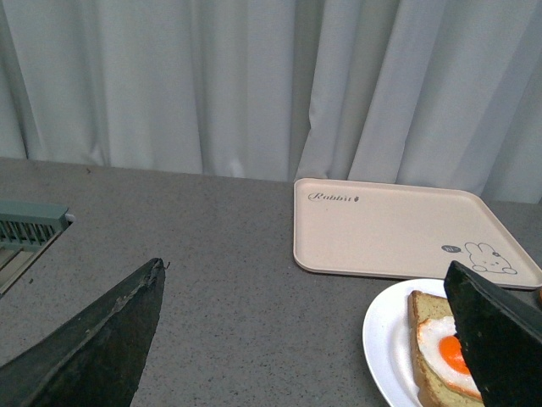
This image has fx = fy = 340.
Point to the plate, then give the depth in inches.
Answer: <381, 340>, 15 in
